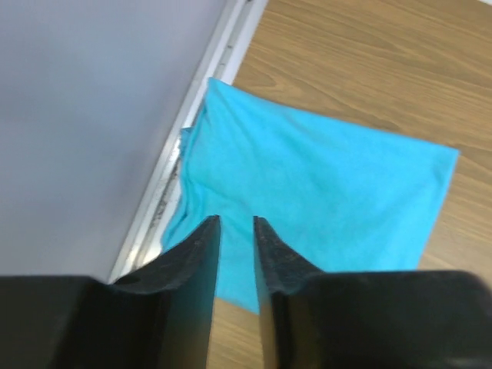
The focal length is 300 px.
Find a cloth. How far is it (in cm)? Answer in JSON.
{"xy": [352, 194], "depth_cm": 29.7}
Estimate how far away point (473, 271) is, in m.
0.299
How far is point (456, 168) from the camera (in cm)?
30.0
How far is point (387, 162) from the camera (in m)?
0.293
